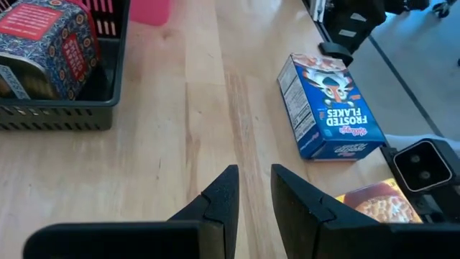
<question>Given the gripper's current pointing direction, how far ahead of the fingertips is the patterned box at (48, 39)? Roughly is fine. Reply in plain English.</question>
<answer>Estimated 75 millimeters.</answer>
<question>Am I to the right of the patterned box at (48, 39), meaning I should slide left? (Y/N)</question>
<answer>Y</answer>
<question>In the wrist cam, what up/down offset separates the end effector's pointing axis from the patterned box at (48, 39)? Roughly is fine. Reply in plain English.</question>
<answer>Move 61 millimeters up.</answer>
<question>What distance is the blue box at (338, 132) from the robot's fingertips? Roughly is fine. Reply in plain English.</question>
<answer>Estimated at 141 millimeters.</answer>
